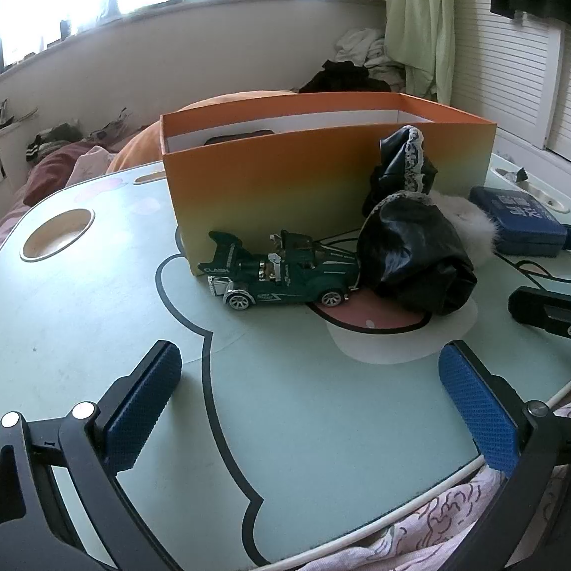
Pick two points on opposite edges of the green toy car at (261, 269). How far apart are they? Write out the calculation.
Actual span ≈ 7.0 cm
Opposite edges: (202, 271), (358, 268)
Span in the image = sqrt((358 - 202)^2 + (271 - 268)^2) = 156 px
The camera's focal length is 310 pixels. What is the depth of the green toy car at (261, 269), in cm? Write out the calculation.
Depth = focal length * actual span / span in the image = 310 * 7.0 / 156 = 13.9 cm
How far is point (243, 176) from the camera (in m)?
0.131
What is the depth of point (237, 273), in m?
0.133
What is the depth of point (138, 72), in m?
1.066
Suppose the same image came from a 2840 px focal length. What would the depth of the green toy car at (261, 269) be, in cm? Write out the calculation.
Depth = focal length * actual span / span in the image = 2840 * 7.0 / 156 = 127.4 cm
